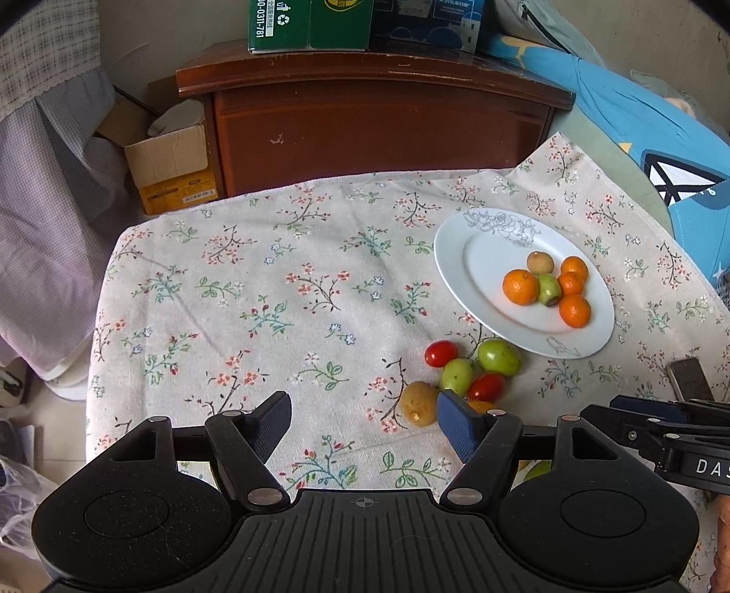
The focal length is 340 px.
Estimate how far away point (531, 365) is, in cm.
25.0
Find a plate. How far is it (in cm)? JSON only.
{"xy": [480, 243], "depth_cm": 33.6}
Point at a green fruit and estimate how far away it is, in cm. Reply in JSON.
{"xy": [497, 355], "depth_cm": 23.2}
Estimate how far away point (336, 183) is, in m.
0.374
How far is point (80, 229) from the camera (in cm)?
32.6
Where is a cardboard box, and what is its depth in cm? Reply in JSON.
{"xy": [171, 169], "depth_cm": 39.9}
